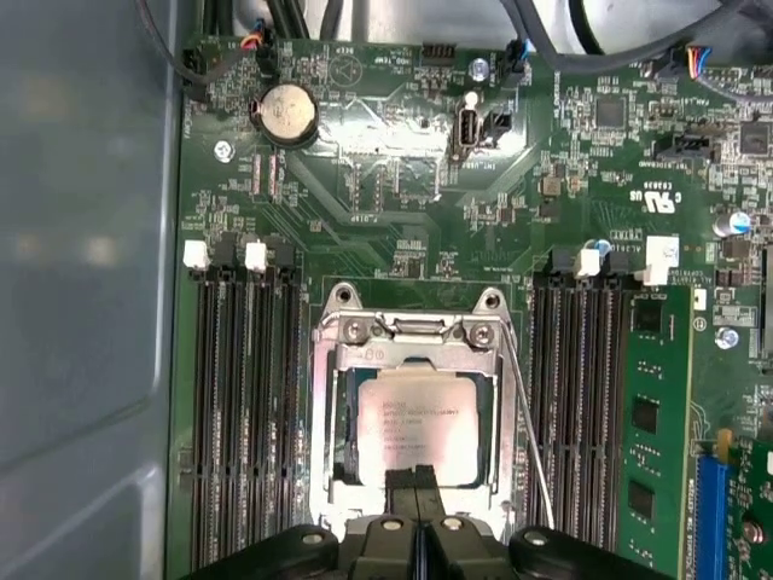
### How much jaw opening does the coin battery require? Reply in plain English.
A gripper closing on the coin battery needs an opening of about 23 millimeters.

### So how far is the green memory module @ (657,423) from the thin metal locking lever @ (530,423)? Reply in plain English.
As the crow flies, the green memory module to the thin metal locking lever is 42 millimeters.

### From this vantage point, how far off is the coin battery? Reply in plain English.
The depth of the coin battery is 173 millimeters.

